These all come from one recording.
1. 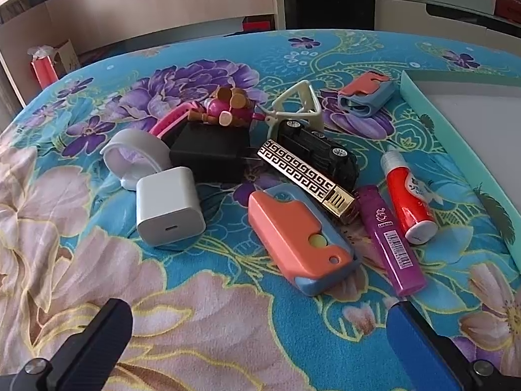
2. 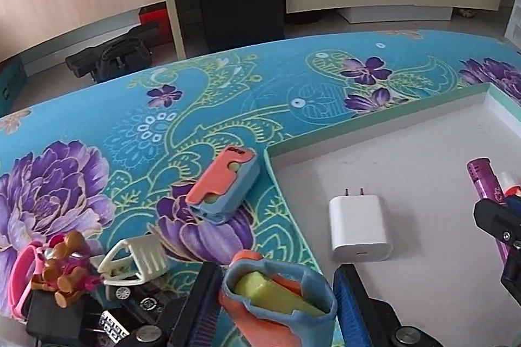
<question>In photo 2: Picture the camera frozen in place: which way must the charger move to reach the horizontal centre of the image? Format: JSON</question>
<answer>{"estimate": "left"}</answer>
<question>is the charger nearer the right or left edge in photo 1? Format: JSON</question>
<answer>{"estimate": "left"}</answer>
